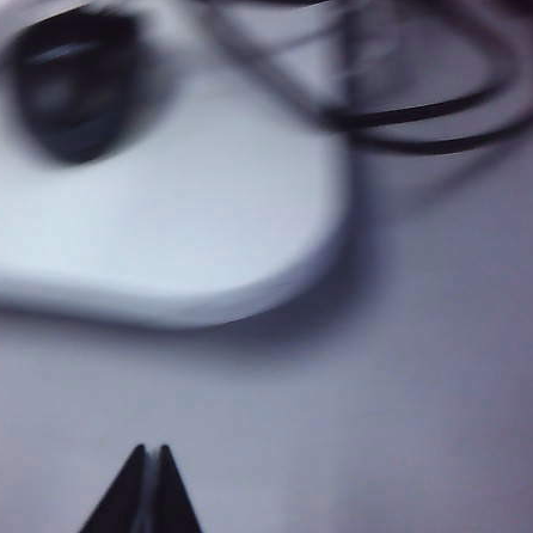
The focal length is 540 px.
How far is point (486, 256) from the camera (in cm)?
24.0
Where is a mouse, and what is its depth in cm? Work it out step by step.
Pixel: (72, 86)
Edges: (13, 103), (144, 69)
Apparent span = sqrt((144 - 13)**2 + (103 - 69)**2) = 135 px
Actual span ~ 5.8 cm
Distance = focal length * actual span / apparent span = 540 * 5.8 / 135 = 23.2 cm
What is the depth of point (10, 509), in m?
0.18
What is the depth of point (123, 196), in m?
0.20
